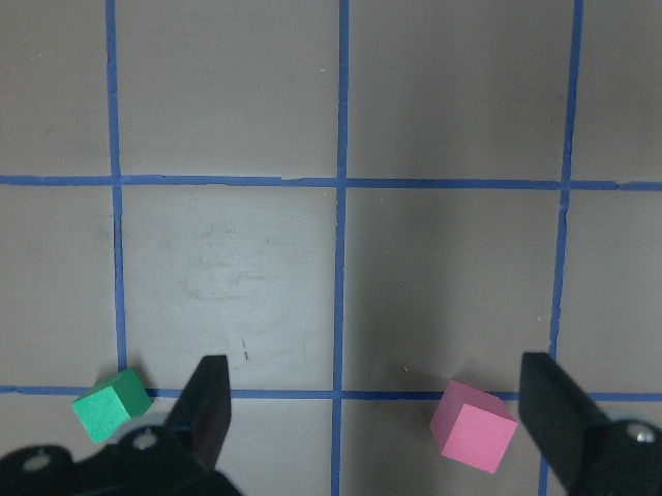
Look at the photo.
> If the picture stays fixed, which way must the frame move to put the pink cube located at (472, 424) in the centre, left or right?
right
> Which is horizontally closer to the left edge of the image, the pink cube located at (472, 424) or the green cube located at (118, 400)?
the green cube
